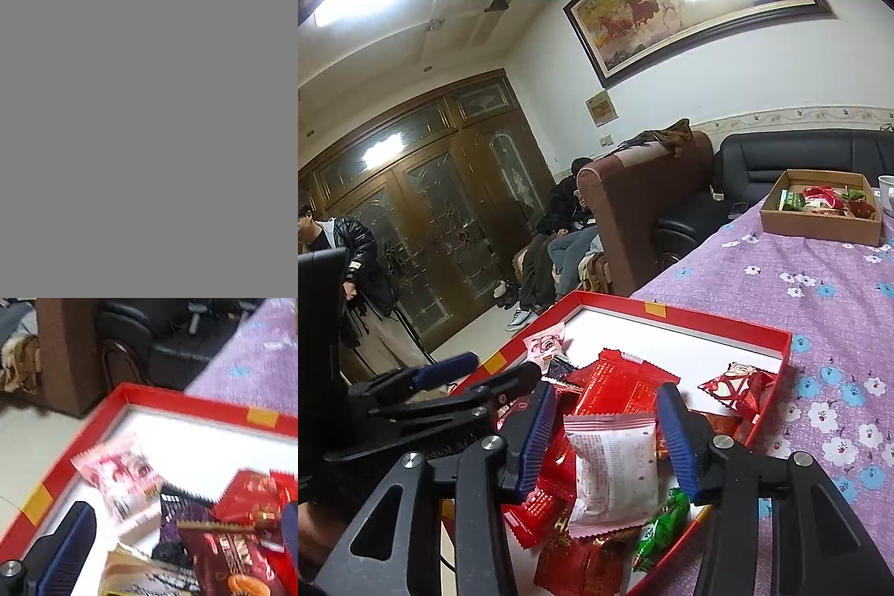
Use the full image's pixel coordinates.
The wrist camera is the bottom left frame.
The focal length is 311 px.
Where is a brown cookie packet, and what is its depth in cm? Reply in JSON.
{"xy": [243, 585], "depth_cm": 12.5}
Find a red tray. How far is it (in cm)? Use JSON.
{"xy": [254, 414], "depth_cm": 25.2}
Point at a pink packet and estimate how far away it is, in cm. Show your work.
Position in the image: (117, 474)
Edge pixels: (99, 489), (146, 460)
Size in pixels = √((146 − 99)² + (489 − 460)²) = 55 px
Actual size ≈ 3.7 cm
Distance = focal length × actual size / size in pixels = 311 × 3.7 / 55 = 20.9 cm
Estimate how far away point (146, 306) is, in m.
1.237
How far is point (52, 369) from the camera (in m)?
1.312
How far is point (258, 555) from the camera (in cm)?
13.9
